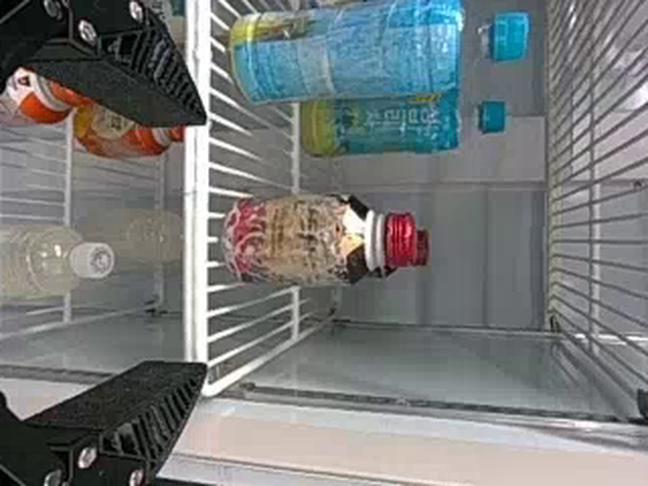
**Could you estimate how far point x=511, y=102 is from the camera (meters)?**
0.562 m.

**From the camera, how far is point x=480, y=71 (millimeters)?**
576 mm.

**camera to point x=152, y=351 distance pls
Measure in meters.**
0.451 m.

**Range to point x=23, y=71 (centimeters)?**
37.9 cm.

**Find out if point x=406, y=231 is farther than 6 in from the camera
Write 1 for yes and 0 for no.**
1

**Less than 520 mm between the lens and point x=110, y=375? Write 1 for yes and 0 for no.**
1

